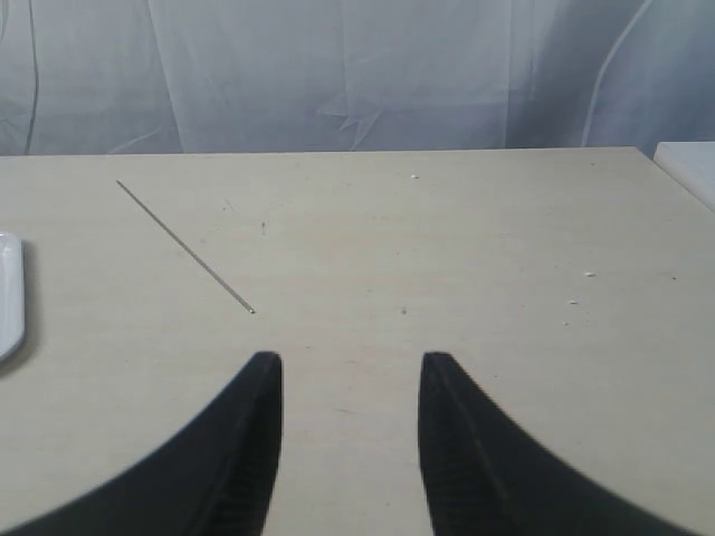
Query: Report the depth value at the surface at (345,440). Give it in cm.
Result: About 32.4 centimetres from the camera.
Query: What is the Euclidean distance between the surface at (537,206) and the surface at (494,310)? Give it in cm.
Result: About 18.2 centimetres apart.
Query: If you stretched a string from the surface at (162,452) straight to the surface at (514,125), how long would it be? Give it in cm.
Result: Around 74.6 centimetres, point to point.
